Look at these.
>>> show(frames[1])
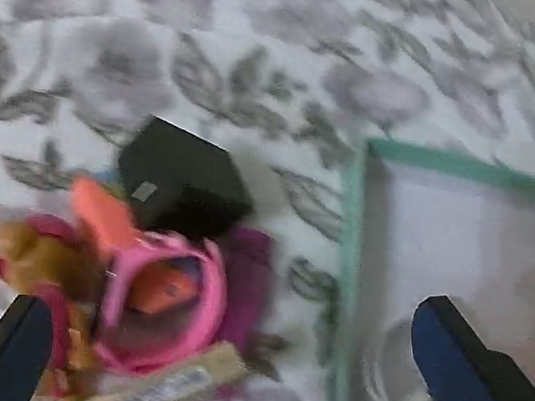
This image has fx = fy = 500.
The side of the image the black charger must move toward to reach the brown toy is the left.
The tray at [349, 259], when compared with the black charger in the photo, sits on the right.
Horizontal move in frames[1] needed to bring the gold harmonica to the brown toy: left.
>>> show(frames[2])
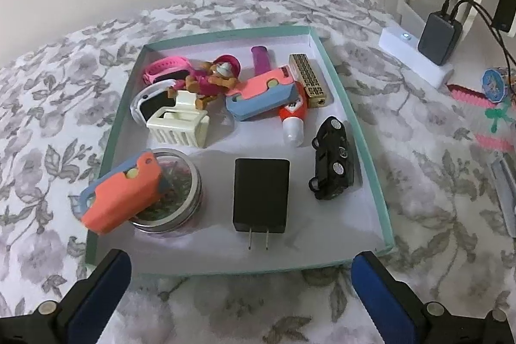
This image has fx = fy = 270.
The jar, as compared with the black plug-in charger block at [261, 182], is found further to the left in the image.
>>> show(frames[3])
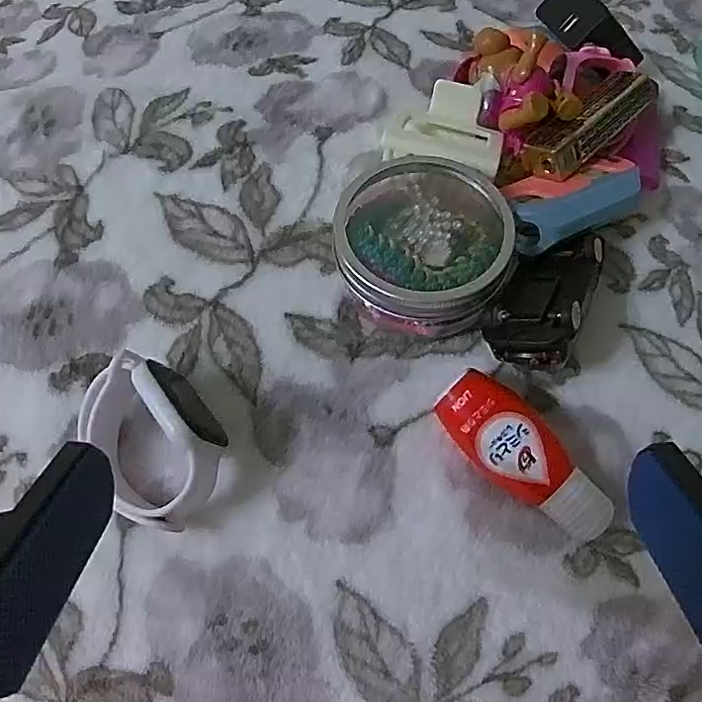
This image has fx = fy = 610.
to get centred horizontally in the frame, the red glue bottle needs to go left.
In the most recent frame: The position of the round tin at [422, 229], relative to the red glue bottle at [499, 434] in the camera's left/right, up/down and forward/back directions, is 0.024 metres to the left, 0.072 metres up and 0.034 metres forward.
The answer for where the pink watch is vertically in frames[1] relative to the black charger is down.
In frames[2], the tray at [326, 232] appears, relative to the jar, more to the right.
